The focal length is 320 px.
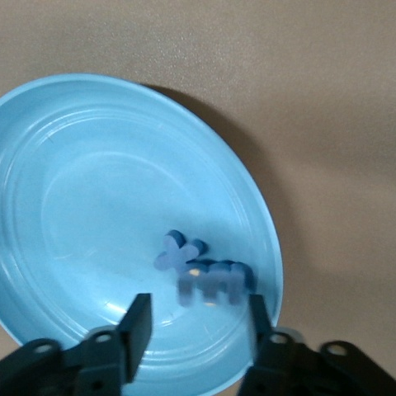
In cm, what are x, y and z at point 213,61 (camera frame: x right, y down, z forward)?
(0.8, -6.6, 15.5)

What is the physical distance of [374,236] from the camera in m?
0.157

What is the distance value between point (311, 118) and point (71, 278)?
0.181 metres

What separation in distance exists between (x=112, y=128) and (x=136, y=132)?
0.015 m

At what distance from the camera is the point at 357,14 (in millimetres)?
132

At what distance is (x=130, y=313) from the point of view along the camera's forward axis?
0.138 m

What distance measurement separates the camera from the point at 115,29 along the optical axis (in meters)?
0.165

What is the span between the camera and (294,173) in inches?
6.27

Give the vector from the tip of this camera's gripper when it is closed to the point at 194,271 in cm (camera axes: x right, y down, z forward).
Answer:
(-0.2, -2.3, 1.3)

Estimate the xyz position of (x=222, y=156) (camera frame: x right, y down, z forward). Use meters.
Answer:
(0.011, -0.019, 0.147)

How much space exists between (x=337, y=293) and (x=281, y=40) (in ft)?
0.440

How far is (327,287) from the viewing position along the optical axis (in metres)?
0.172

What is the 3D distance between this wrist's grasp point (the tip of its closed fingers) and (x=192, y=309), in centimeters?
3.4

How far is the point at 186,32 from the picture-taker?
155 millimetres

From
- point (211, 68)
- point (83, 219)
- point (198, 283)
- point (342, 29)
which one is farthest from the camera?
point (83, 219)

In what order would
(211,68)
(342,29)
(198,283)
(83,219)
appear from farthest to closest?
(83,219), (198,283), (211,68), (342,29)

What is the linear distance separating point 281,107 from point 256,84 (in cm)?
1.6

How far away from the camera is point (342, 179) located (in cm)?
15.3

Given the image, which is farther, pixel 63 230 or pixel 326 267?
pixel 63 230

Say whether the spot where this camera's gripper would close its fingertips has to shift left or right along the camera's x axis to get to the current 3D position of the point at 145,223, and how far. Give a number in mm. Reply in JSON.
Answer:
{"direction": "left", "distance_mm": 31}

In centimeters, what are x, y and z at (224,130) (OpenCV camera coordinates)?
(1.4, -3.5, 16.3)

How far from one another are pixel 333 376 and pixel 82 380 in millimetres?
75

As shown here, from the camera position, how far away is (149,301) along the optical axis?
0.503 ft

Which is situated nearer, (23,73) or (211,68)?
(211,68)

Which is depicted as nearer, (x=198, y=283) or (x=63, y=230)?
(x=198, y=283)

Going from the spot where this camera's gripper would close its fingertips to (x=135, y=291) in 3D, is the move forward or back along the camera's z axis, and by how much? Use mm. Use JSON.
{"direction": "forward", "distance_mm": 44}

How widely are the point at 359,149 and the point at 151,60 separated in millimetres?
111
